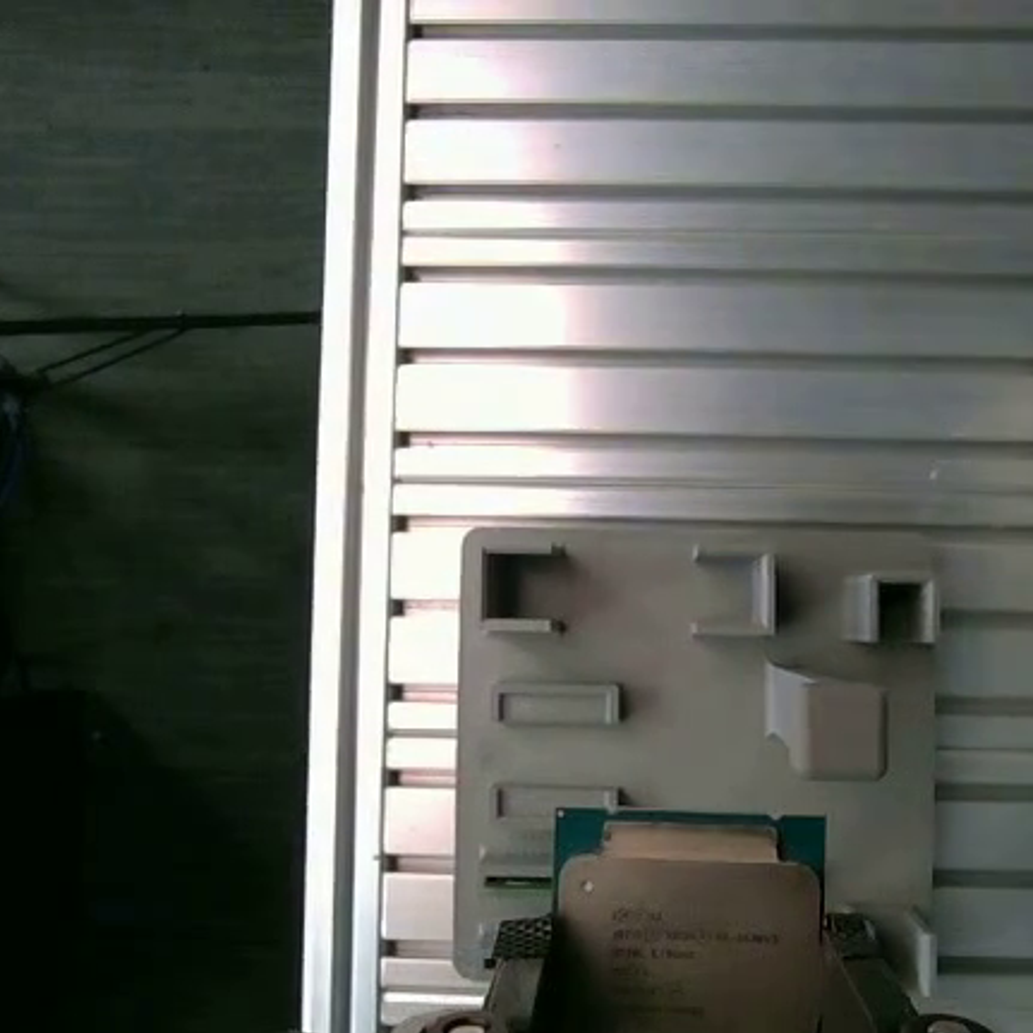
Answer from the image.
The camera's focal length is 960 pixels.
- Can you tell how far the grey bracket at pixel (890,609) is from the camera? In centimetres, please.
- Roughly 42.0 centimetres.
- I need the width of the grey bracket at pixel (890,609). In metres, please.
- Approximately 0.040 metres.
